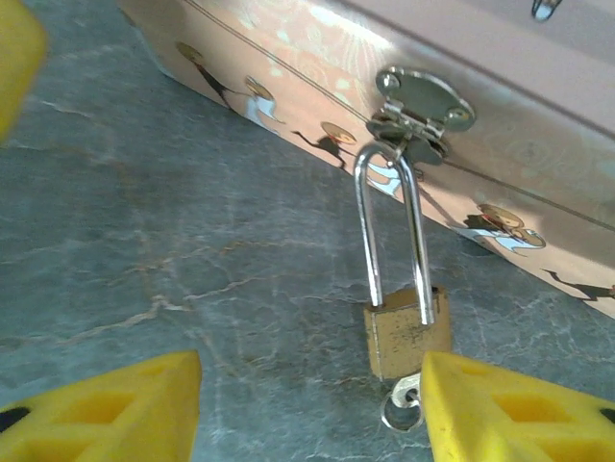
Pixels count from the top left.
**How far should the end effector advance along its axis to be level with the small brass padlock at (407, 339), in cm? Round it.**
roughly 3 centimetres

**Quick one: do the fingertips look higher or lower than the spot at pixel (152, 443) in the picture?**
higher

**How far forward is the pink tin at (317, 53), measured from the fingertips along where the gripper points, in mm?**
roughly 29 millimetres

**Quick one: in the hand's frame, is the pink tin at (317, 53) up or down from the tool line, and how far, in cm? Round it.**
up 7 centimetres

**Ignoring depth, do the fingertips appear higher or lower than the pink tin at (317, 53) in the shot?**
lower

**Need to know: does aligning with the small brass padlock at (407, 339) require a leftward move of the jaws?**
no

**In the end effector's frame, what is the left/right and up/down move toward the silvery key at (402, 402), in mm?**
right 33 millimetres, then down 44 millimetres

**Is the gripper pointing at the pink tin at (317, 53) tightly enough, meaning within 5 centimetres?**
no

